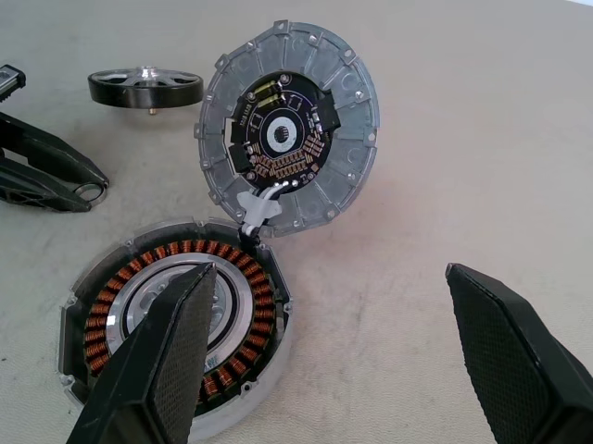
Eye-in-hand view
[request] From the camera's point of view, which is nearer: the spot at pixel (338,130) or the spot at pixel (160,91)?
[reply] the spot at pixel (338,130)
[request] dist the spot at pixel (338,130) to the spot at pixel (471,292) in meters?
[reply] 0.08 m
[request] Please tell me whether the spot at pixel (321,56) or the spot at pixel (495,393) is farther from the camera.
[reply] the spot at pixel (321,56)
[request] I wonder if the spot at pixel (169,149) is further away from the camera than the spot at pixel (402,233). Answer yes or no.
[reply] yes
